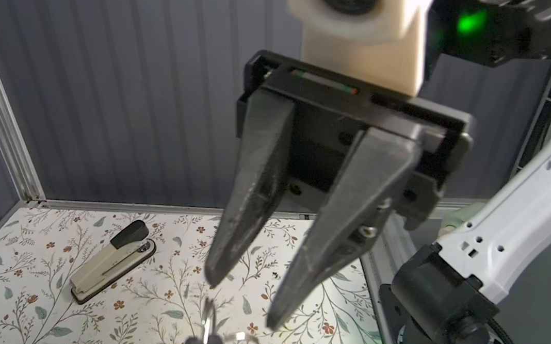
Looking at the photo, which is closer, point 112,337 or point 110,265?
point 112,337

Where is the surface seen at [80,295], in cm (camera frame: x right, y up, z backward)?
(-31.0, -18.6, -50.8)

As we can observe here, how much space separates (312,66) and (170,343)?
0.44 m

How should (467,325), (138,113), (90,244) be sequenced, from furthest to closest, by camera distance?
(138,113) → (90,244) → (467,325)

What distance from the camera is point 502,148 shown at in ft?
2.40

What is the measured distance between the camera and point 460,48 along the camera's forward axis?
0.24 meters

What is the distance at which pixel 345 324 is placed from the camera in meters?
0.53

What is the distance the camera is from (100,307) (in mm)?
509

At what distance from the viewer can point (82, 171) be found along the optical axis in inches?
28.60

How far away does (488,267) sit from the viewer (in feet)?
1.30

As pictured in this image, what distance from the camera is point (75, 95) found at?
63.0 cm

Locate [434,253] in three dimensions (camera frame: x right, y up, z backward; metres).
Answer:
(0.164, -0.082, -0.428)

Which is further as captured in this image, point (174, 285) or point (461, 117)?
point (174, 285)

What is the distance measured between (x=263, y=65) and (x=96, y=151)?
0.65 m

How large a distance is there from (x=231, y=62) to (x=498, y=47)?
448 millimetres

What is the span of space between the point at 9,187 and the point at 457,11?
2.819ft

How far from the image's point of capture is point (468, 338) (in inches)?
15.84

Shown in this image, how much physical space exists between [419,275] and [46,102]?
702 mm

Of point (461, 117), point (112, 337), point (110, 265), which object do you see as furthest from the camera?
point (110, 265)

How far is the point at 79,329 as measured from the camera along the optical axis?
47.7 cm

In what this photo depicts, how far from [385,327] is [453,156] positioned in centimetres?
42.7

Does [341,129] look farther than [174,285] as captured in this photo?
No

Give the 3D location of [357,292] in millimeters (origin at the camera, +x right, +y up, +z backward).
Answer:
(116, -170, -575)
